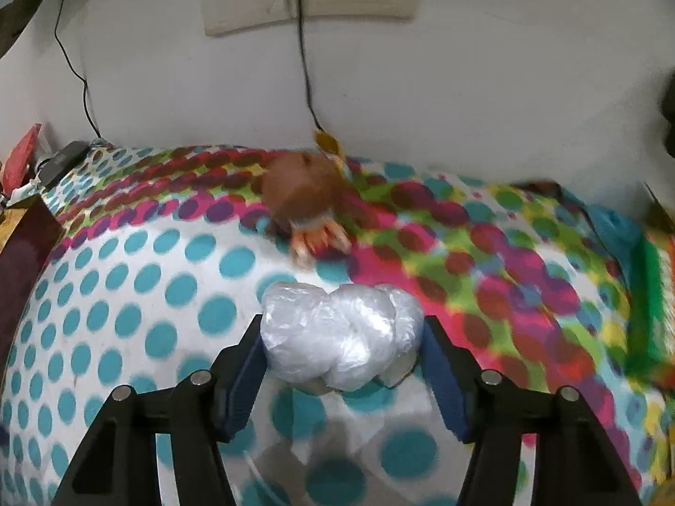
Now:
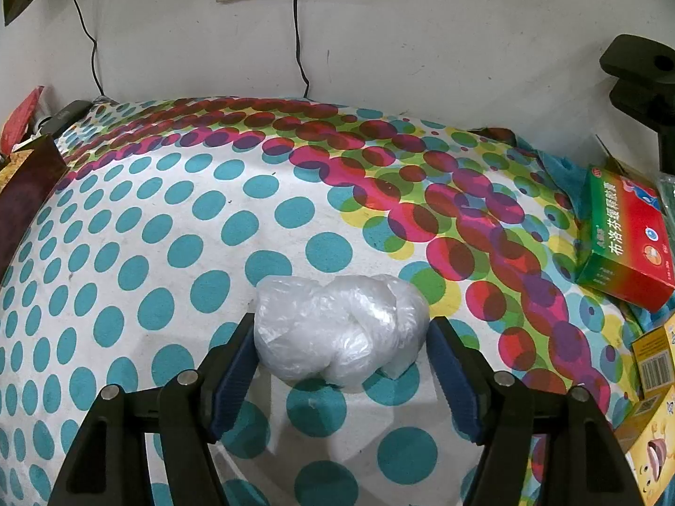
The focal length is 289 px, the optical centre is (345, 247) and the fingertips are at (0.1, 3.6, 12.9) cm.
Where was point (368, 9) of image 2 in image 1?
[390, 39]
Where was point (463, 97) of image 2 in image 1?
[507, 147]
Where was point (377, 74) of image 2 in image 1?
[405, 121]
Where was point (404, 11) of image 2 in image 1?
[434, 42]
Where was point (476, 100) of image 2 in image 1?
[521, 151]
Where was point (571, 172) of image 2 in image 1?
[620, 231]
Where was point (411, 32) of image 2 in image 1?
[446, 70]
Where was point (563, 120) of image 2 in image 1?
[611, 166]
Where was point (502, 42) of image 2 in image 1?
[549, 79]
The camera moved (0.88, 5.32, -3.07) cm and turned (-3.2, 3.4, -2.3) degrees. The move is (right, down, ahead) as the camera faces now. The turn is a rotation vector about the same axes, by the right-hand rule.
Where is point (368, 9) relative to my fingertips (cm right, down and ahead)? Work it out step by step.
In image 1: (390, 39)
Lens distortion: too large to triangulate
Estimated depth ≈ 18.1 cm
Right of the camera ≈ 1.9 cm
Down from the camera ≈ -20.1 cm
Offset = (right, down, depth) - fingertips = (1.9, -20.1, 18.1) - (0.1, 3.6, 12.9) = (1.8, -23.7, 5.2) cm
Between the fingers? no
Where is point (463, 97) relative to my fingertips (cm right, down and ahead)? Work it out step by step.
In image 1: (507, 147)
Lens distortion: too large to triangulate
Estimated depth ≈ 22.0 cm
Right of the camera ≈ 10.7 cm
Down from the camera ≈ -13.6 cm
Offset = (right, down, depth) - fingertips = (10.7, -13.6, 22.0) - (0.1, 3.6, 12.9) = (10.6, -17.2, 9.1) cm
Between the fingers? no
